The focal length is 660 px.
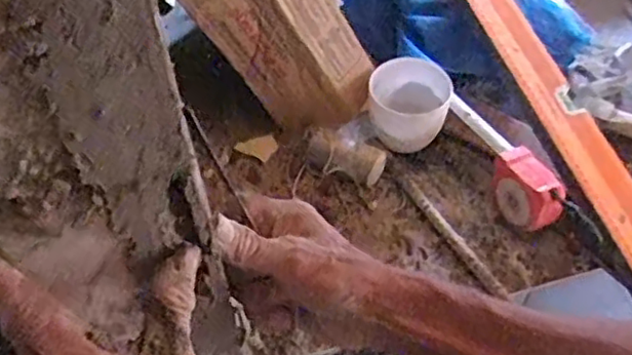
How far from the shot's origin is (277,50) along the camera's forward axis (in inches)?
28.20

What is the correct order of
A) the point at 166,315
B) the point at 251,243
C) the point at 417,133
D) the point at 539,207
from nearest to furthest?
the point at 166,315 < the point at 251,243 < the point at 539,207 < the point at 417,133

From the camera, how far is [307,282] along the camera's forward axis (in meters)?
0.39

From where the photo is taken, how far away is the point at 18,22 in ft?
0.72

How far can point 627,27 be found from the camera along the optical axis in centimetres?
214.1

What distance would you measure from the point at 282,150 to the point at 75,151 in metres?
0.55

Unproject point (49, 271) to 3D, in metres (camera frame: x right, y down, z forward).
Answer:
(-0.132, 0.047, 0.328)

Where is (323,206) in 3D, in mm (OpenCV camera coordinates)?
(9, 36, 811)

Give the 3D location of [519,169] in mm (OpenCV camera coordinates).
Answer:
(216, -8, 702)

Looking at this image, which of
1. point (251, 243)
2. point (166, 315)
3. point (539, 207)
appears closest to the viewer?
point (166, 315)

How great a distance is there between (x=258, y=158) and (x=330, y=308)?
0.43m

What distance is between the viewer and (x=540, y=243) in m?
0.72

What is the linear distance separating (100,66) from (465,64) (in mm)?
673

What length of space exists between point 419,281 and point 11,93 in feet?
0.83

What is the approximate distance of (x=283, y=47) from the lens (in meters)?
0.71

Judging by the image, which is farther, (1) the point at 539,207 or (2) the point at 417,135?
(2) the point at 417,135

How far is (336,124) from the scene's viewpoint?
80.0cm

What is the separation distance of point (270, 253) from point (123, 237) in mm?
94

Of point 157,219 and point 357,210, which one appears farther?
point 357,210

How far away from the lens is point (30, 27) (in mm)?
222

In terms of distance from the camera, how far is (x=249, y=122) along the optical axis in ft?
2.63

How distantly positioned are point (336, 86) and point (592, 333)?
0.44 meters
